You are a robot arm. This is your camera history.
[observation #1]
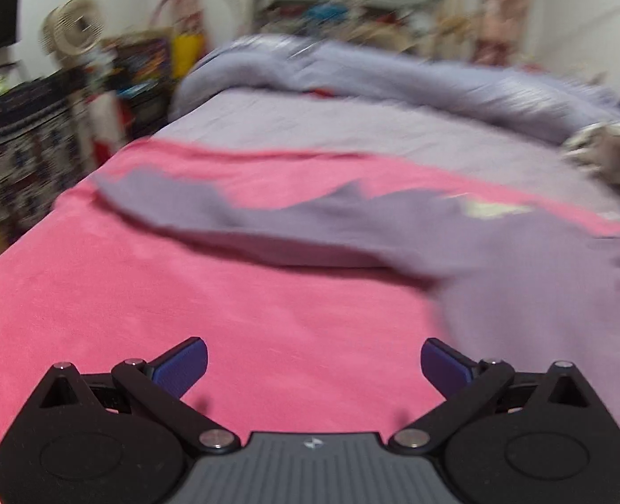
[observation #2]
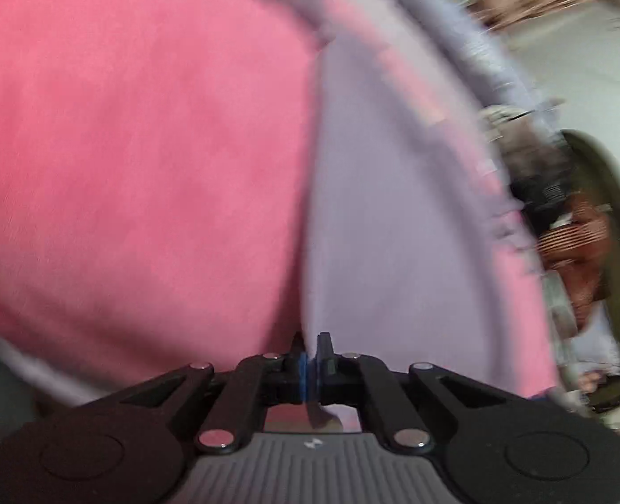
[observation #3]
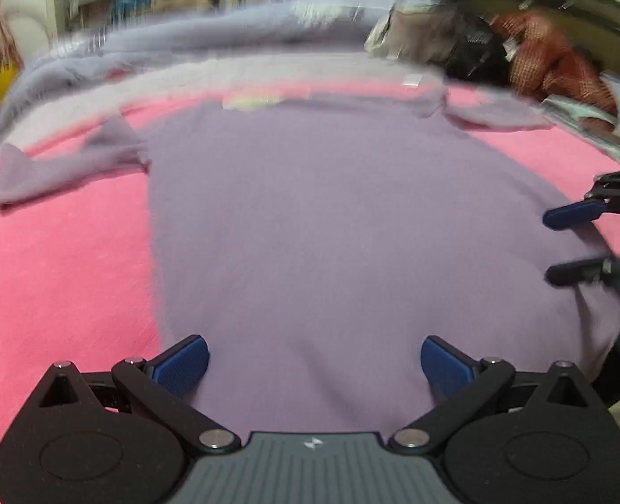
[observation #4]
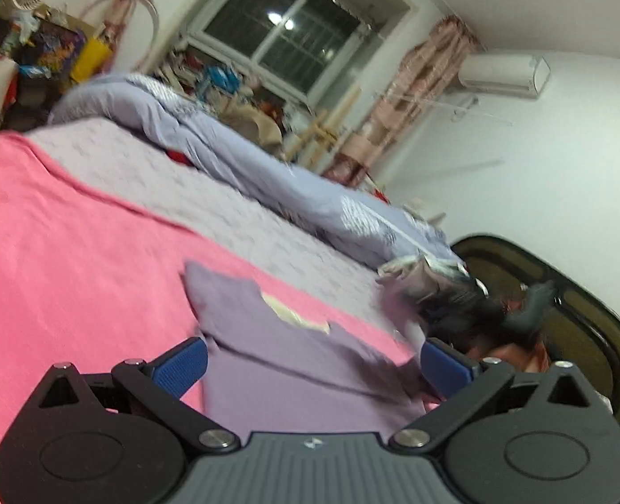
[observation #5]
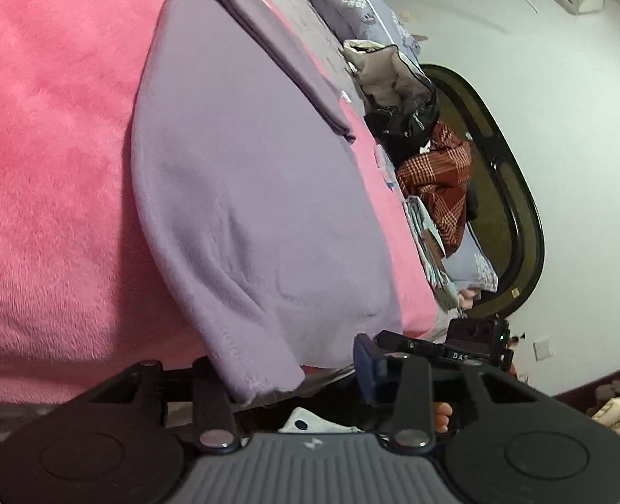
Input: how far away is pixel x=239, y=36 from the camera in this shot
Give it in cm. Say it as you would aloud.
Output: Twenty-six centimetres
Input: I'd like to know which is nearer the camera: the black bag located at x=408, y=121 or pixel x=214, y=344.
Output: Pixel x=214, y=344
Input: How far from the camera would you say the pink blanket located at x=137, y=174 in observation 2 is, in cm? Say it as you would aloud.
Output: Thirteen centimetres
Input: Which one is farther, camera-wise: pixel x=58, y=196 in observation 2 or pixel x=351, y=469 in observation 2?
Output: Pixel x=58, y=196 in observation 2
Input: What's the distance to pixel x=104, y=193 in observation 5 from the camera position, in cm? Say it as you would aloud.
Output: Ten centimetres
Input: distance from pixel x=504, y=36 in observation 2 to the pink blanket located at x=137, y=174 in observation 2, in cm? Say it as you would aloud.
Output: Two hundred seventy-five centimetres
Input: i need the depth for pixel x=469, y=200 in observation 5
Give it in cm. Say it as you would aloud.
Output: One hundred seventeen centimetres
